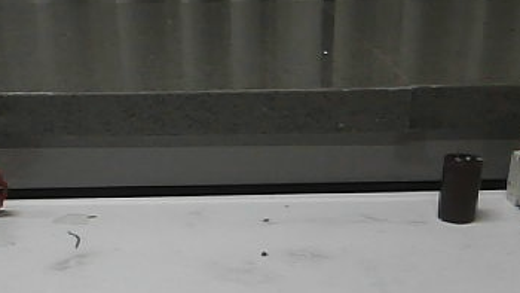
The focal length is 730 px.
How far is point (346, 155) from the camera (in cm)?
65.6
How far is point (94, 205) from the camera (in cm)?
63.9
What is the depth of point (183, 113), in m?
0.624
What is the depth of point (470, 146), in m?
0.656
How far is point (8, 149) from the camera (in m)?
0.650
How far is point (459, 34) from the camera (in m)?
1.283
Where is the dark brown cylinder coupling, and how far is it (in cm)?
(459, 191), 57.8 cm
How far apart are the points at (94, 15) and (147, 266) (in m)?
0.895
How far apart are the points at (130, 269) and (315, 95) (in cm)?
22.2
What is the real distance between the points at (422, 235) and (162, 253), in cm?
20.4
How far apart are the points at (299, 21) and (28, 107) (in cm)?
72.1
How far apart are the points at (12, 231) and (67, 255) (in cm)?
6.9
